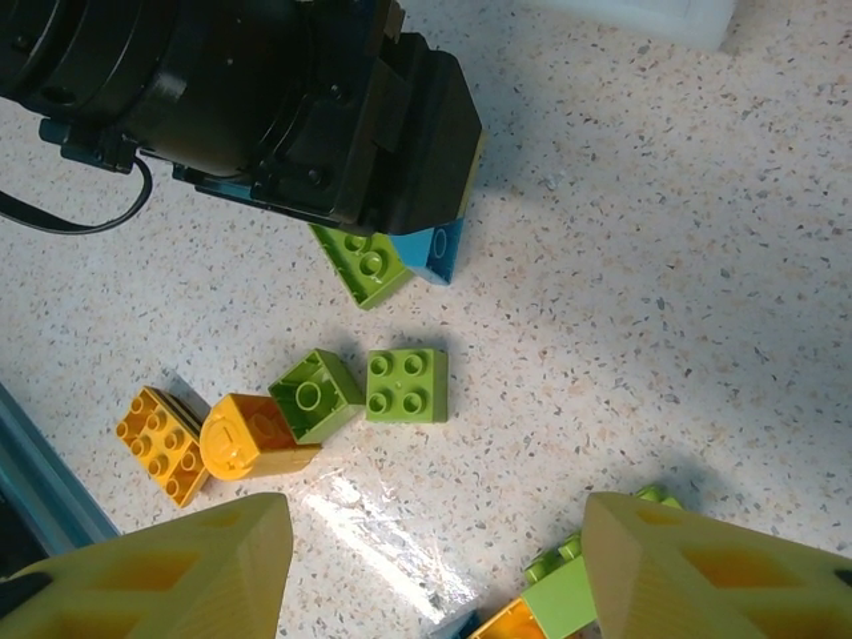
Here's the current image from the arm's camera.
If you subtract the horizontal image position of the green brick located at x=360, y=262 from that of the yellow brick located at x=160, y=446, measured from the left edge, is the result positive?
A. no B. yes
A.
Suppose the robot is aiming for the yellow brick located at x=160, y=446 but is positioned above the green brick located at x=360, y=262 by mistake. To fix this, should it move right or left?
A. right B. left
B.
